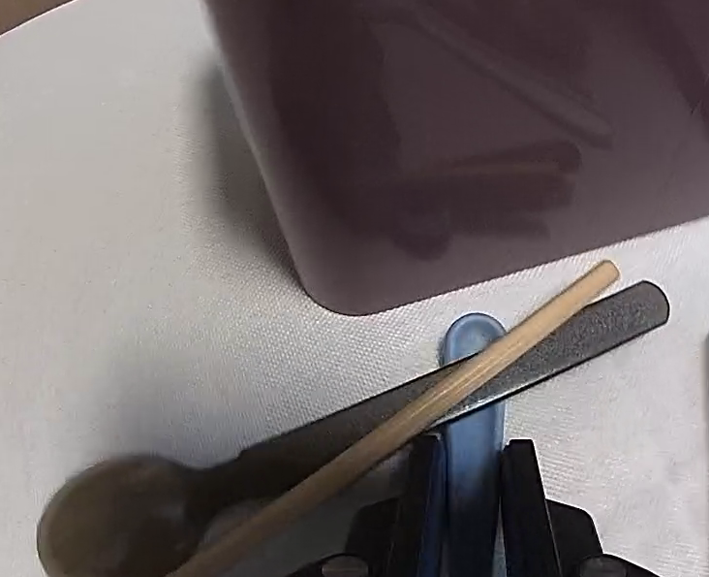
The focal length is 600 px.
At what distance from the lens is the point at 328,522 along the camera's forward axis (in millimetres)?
124

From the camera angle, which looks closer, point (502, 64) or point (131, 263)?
point (502, 64)

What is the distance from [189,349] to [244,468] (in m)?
0.04

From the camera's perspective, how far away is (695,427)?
12.5cm

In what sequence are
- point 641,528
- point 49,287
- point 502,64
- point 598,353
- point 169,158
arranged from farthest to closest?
point 169,158, point 49,287, point 598,353, point 641,528, point 502,64

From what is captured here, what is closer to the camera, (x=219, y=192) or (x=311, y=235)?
(x=311, y=235)

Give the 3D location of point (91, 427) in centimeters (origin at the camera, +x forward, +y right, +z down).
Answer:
(14.2, -7.0, 3.5)

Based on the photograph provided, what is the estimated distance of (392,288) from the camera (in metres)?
0.14

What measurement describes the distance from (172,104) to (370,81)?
13.5cm

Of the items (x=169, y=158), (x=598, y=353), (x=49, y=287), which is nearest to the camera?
(x=598, y=353)

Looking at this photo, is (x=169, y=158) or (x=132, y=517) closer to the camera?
(x=132, y=517)

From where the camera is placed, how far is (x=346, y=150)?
102 mm

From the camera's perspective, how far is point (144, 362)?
5.91 inches

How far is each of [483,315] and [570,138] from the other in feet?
0.17

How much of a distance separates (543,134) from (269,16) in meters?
0.06

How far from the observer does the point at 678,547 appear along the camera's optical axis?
11.1 cm

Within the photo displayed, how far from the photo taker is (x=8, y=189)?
190mm

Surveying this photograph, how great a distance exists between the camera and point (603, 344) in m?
0.14

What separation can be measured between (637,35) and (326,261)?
0.266 ft

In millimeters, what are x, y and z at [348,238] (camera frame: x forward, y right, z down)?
(126, -1, -11)

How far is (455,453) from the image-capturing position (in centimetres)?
12.6

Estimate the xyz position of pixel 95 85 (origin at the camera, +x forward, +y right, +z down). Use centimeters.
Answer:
(21.3, -10.6, -7.9)

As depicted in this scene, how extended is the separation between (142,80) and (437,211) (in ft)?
0.48
